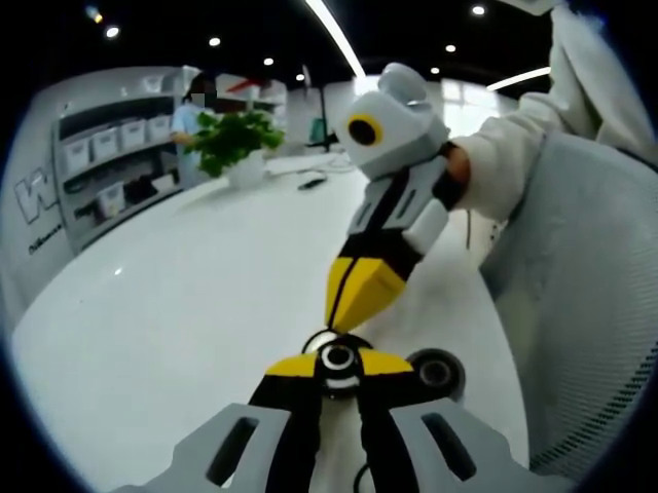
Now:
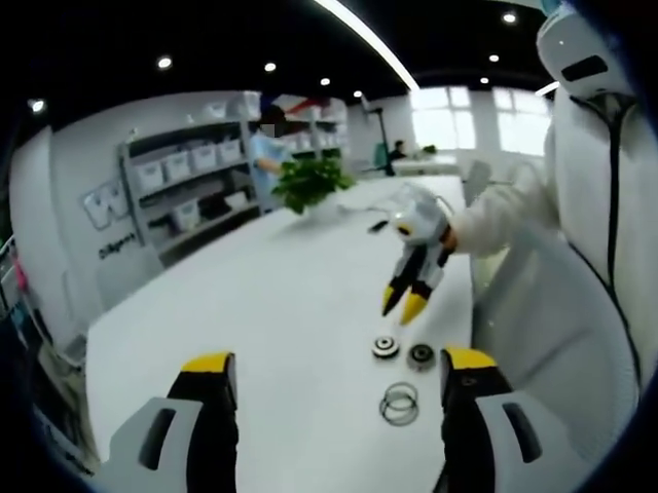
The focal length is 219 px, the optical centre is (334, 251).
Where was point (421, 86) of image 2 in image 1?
[367, 73]
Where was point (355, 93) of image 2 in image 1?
[297, 77]
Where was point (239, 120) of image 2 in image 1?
[172, 95]
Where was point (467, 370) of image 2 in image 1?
on the gripper
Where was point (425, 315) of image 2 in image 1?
[408, 290]
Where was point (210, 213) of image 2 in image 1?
[135, 196]
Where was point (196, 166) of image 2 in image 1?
[124, 144]
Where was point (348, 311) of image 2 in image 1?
[260, 291]
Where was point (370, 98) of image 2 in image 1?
[313, 81]
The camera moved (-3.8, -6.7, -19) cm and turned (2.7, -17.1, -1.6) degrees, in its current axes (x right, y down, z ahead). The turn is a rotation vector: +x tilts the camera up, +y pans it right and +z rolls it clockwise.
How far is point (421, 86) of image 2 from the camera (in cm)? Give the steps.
In image 1: (367, 73)
Lens distortion: too large to triangulate
Depth ≈ 376.4 cm
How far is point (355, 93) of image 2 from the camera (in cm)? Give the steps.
In image 1: (297, 77)
Lens distortion: too large to triangulate
Depth ≈ 434.6 cm
